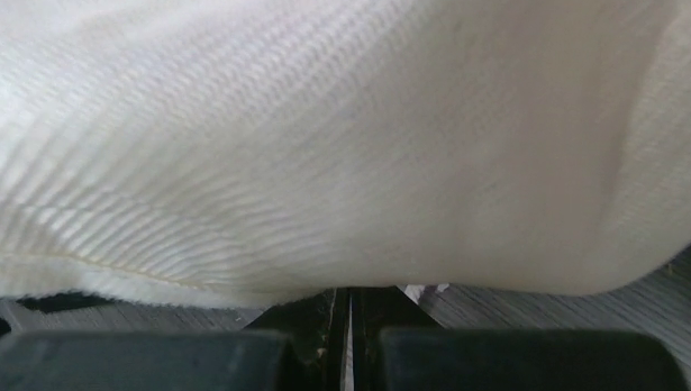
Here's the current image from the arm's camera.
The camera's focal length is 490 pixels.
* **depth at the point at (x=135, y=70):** 6cm
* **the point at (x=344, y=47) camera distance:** 6cm
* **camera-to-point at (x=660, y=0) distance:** 6cm
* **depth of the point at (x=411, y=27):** 6cm
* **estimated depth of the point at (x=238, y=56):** 6cm
